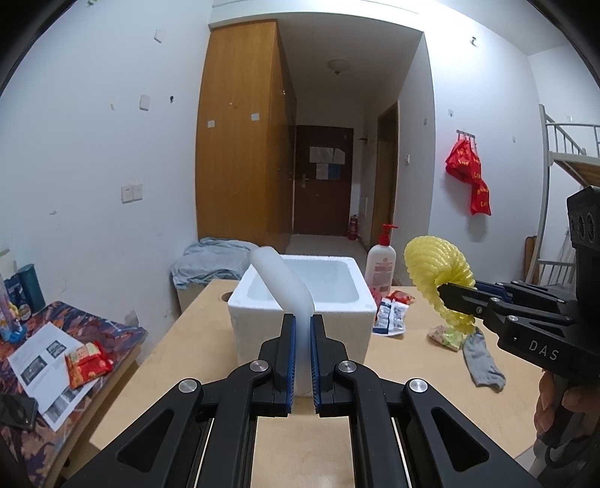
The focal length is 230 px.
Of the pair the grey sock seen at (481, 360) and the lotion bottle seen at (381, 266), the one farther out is the lotion bottle.
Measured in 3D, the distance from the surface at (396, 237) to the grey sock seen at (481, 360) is 210cm.
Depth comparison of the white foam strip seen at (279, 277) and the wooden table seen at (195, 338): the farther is the wooden table.
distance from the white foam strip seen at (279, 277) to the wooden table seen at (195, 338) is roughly 37cm
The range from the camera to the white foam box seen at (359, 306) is 26cm.
